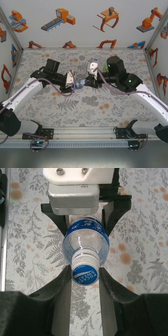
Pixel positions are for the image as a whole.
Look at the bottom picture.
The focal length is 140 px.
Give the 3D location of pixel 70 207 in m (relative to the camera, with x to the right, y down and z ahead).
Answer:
(-0.012, -0.038, 0.121)

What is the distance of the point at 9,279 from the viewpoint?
405mm

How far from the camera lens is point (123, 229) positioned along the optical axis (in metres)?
0.517

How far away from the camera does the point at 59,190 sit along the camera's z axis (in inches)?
4.32

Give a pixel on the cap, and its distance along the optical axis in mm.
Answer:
[85, 270], 137 mm

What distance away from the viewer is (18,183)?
50.4cm

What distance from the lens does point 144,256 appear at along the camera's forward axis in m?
0.498

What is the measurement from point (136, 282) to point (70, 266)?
1.252ft

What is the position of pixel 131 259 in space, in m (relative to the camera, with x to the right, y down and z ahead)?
(0.165, 0.027, 0.485)

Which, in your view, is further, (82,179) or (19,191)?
(19,191)

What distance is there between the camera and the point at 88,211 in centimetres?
12.6

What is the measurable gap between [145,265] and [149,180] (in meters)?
0.398

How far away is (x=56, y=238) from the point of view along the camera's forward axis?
18.26 inches

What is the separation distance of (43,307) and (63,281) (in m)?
0.055

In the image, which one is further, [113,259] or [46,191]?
[46,191]

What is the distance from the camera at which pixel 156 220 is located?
55.6cm

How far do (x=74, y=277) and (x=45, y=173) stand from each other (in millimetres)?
94
